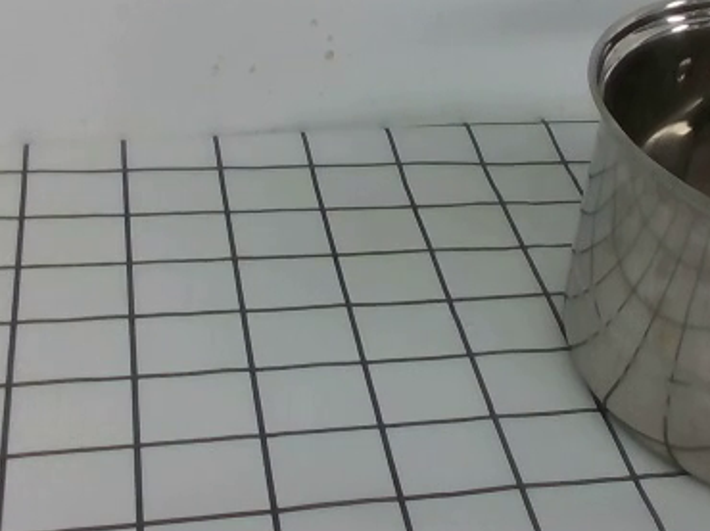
(1) Find the real distance, not the image one, between the spot at (129, 453) and the spot at (611, 68). Give it in millimetres.
Solution: Approx. 252 mm
(2) Checking: how far is the spot at (611, 68) from my camera right now? Give it in millimetres.
Solution: Approx. 484 mm
(3) Assess if the spot at (238, 23) is at a larger distance from the camera than the spot at (129, 453). (Y/N)
Solution: Y
(4) How much distance separates the camera from the spot at (365, 125)? Give it in millimetres.
Solution: Approx. 678 mm
(5) How far apart are the spot at (238, 23) and the spot at (624, 397) in real space, point to point? Give it in millimetres.
Solution: Approx. 292 mm
(6) What is the depth separation between the spot at (624, 397) and the spot at (442, 252), the farther of the two? Give it in millimetres.
Solution: Approx. 106 mm
(7) Can you tell how far the spot at (139, 461) is from the camera? Give it in millimetres.
Solution: Approx. 457 mm
